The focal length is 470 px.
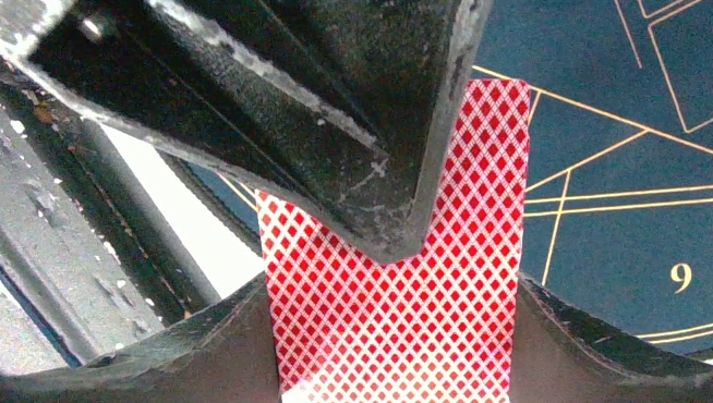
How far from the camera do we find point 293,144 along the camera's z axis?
0.278 feet

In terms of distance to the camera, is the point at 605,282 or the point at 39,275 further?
the point at 39,275

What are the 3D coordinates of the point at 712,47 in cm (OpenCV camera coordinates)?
(18.0, -7.8, 22.3)

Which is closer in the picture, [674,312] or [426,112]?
[426,112]

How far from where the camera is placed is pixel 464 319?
0.114 metres

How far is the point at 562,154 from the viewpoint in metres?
0.238

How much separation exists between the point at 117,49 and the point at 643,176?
0.823 ft

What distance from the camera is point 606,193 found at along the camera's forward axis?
24.0 centimetres

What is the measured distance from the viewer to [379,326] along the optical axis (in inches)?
4.57

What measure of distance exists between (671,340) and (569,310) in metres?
0.213

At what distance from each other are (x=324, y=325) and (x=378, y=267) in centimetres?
2.4

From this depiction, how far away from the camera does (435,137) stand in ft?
0.256

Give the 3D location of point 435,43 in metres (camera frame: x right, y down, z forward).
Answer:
(0.011, -0.022, 0.066)

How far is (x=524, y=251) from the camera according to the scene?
0.249 metres

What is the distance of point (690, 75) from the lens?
226mm

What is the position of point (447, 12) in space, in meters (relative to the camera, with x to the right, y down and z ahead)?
(0.012, -0.025, 0.062)

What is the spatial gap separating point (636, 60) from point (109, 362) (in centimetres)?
25.4

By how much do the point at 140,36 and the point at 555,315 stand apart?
0.091 meters

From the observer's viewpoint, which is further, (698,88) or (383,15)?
(698,88)

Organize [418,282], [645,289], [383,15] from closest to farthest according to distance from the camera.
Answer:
1. [383,15]
2. [418,282]
3. [645,289]

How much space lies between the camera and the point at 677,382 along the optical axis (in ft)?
0.101

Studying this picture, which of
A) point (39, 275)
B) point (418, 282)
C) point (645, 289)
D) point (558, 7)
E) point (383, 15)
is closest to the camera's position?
point (383, 15)

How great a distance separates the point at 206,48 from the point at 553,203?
0.214 metres
